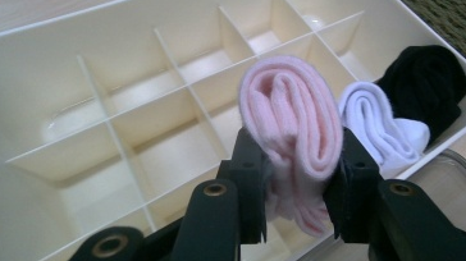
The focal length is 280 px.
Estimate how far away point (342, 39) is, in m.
0.268
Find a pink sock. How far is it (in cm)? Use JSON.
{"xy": [296, 128], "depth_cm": 8.7}
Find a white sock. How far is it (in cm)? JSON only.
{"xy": [374, 123], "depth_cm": 17.3}
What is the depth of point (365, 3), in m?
0.245
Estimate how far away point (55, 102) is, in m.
0.217
